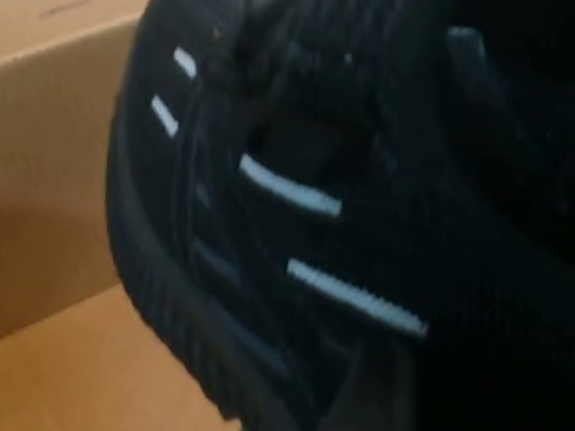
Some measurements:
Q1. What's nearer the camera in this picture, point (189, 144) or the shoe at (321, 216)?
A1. shoe at (321, 216)

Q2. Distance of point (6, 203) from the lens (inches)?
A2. 14.5

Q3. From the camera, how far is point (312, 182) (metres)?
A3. 0.127

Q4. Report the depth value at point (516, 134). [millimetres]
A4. 117

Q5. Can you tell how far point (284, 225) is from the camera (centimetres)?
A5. 13.2

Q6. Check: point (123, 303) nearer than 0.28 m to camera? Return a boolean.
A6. false

